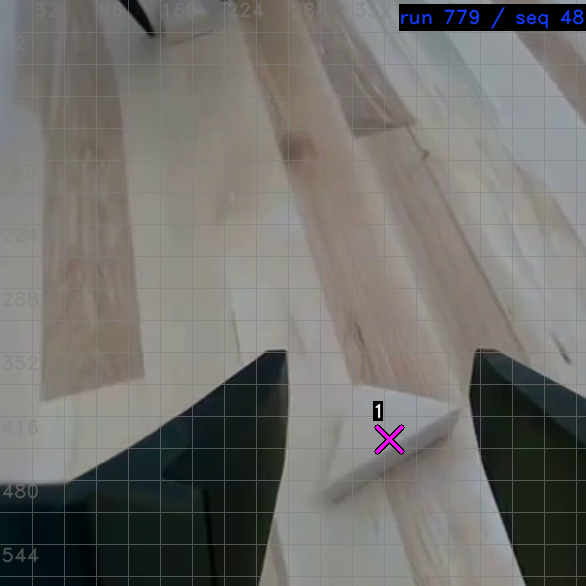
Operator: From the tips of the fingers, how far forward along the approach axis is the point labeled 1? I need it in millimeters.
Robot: 73 millimeters
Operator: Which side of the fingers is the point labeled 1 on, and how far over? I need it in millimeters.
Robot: 11 millimeters to the right
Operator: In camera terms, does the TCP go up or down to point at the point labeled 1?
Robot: down
